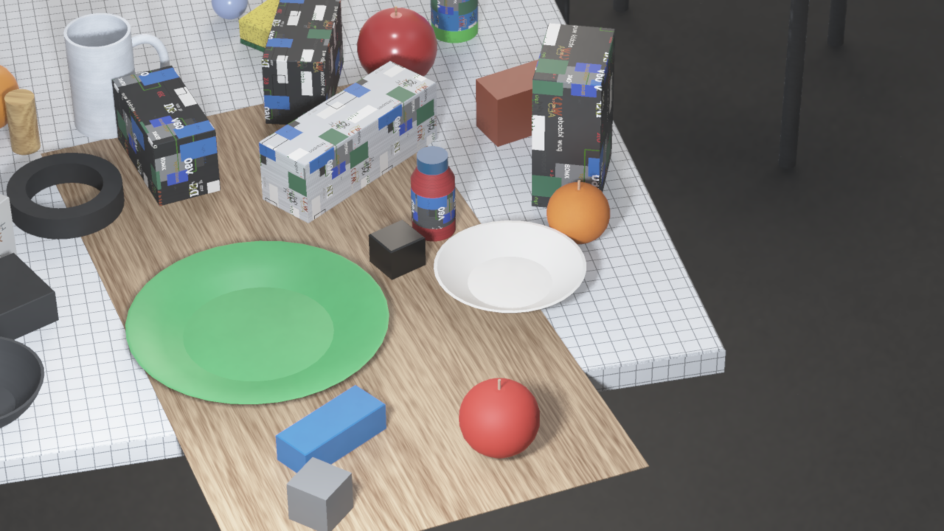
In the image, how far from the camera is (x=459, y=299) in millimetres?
2394

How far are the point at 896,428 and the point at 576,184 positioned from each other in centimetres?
129.3

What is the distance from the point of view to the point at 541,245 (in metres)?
2.476

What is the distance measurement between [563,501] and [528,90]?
1.042 metres

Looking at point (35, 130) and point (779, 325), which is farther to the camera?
point (779, 325)

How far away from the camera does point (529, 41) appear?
109.89 inches

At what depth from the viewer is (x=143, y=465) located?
3591mm

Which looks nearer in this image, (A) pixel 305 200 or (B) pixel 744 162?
(A) pixel 305 200

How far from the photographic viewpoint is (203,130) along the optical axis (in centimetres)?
252.9

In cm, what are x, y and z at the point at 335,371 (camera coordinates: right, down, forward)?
(-12.2, 9.5, 232.5)

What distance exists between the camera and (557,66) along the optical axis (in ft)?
8.130

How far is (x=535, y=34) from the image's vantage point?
2.803m

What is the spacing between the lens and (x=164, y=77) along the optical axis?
2.606 metres

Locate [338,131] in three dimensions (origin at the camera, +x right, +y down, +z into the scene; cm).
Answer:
(-13.0, -13.0, 253.2)

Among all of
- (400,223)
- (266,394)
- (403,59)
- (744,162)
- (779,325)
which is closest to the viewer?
(266,394)

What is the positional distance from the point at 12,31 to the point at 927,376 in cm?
152.8

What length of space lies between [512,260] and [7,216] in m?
0.478
